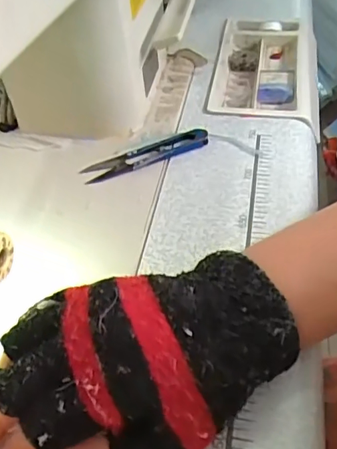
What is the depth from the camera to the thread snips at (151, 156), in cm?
39.6
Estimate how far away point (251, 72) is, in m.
0.465
